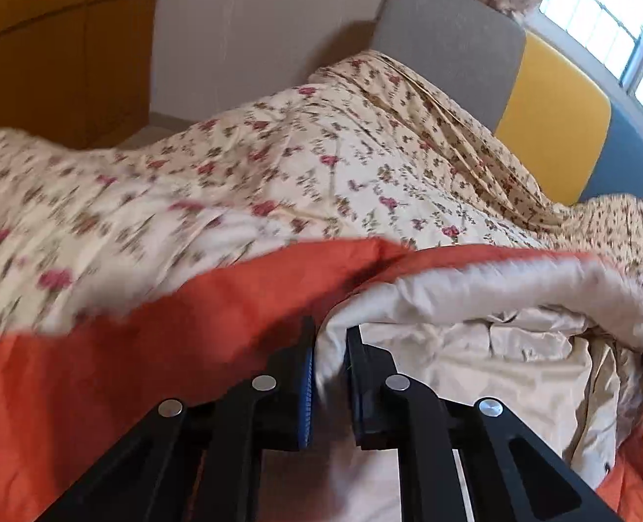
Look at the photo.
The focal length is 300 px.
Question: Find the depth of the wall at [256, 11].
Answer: 819 mm

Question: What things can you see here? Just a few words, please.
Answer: Floral bedding, orange and silvery fabric, padded headboard, window, black gripper

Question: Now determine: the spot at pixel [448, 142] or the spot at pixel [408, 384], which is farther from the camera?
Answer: the spot at pixel [448, 142]

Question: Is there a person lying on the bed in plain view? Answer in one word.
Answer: No

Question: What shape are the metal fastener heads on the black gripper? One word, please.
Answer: Round

